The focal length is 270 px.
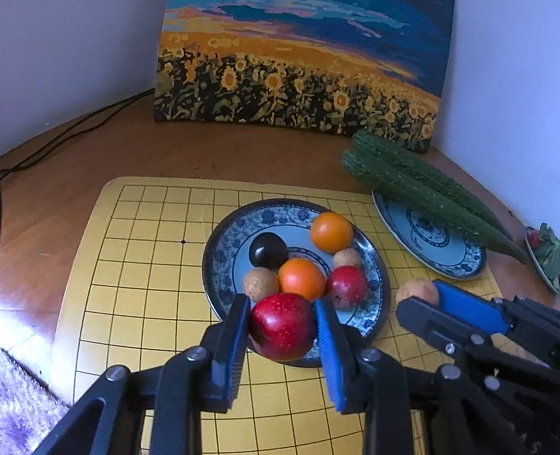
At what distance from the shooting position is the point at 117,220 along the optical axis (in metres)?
0.204

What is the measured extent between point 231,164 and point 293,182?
0.073 m

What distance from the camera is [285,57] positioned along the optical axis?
324 millimetres

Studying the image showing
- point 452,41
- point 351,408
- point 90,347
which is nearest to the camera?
point 351,408

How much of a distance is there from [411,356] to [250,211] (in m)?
0.183

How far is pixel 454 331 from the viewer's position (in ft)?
0.315

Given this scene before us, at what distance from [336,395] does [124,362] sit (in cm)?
13.8

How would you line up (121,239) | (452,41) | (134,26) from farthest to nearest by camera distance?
(452,41) > (134,26) > (121,239)

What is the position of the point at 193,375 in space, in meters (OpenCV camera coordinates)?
(-0.025, 0.043, 0.067)

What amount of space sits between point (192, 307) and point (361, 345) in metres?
0.127

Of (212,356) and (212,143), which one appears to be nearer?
(212,356)

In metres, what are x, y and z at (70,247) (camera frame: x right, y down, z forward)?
(-0.178, 0.016, 0.177)

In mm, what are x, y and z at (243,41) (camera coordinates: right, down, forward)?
(-49, -252, 300)

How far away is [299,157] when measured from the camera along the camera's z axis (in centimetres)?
33.5

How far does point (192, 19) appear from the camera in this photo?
0.264 meters

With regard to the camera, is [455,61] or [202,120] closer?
[202,120]

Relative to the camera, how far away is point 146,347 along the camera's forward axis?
14.6 centimetres

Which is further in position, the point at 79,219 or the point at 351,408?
the point at 79,219

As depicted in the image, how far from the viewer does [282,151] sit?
33.8cm

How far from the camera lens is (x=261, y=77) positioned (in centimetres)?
33.3

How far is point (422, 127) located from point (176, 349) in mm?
512

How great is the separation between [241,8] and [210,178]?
0.805ft

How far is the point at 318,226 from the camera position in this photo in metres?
0.213
